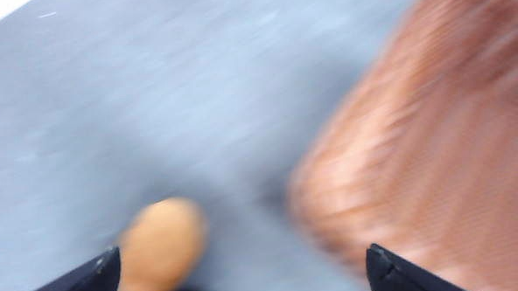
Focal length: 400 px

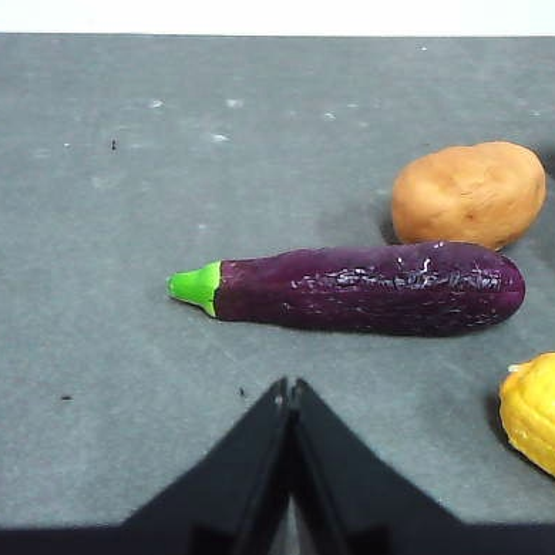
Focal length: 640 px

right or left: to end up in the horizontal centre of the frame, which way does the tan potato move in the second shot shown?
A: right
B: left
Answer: B: left
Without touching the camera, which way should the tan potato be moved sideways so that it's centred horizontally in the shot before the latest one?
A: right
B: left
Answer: A: right
